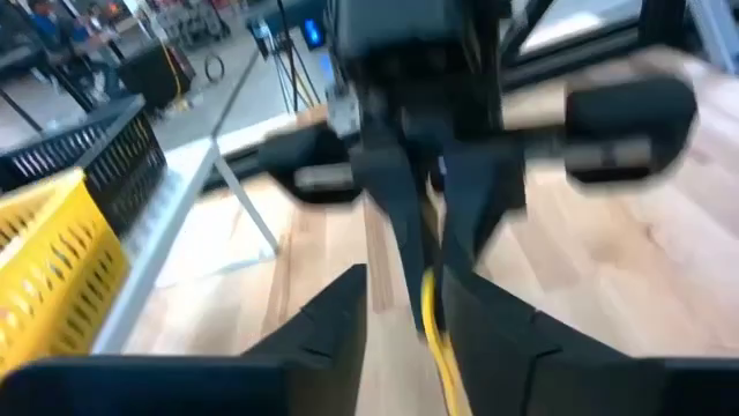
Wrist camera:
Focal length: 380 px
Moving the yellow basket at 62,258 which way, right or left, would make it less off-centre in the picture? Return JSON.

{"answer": "right"}

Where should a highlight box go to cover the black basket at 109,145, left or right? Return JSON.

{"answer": "left"}

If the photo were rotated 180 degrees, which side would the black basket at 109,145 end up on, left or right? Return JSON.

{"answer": "right"}

